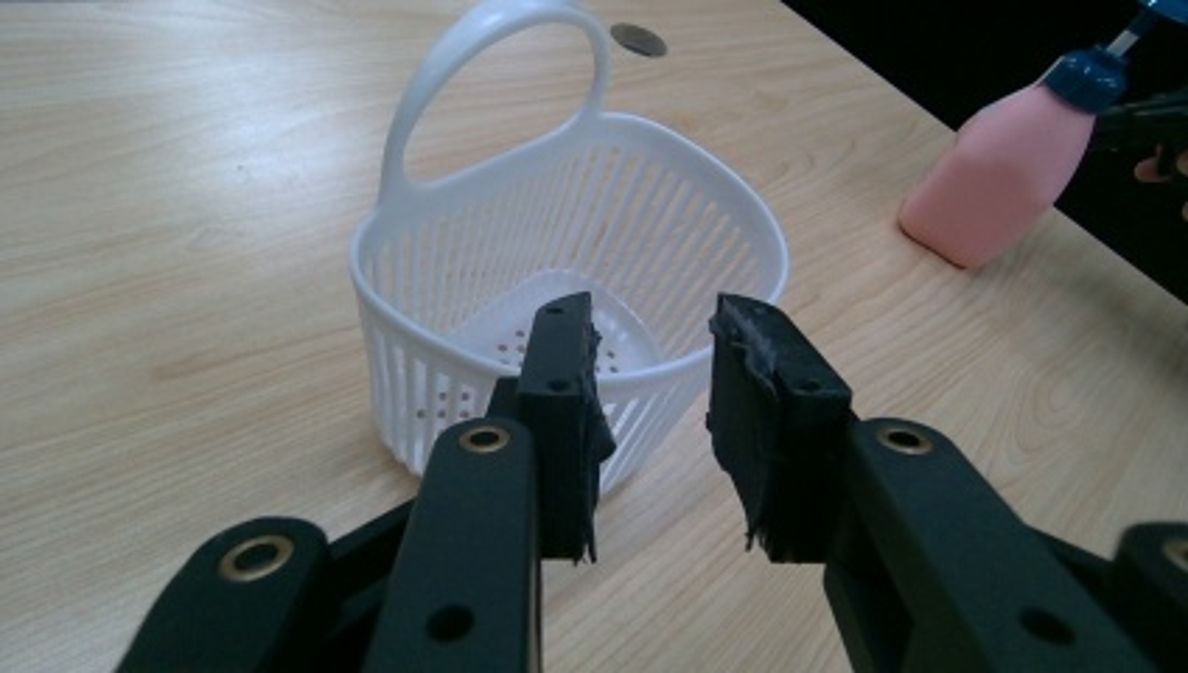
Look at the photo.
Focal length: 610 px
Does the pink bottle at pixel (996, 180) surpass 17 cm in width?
no
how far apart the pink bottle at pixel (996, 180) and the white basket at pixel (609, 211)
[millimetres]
296 mm
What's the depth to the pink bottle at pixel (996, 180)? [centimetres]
39.2 cm
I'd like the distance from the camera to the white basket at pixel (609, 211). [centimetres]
25.2 cm
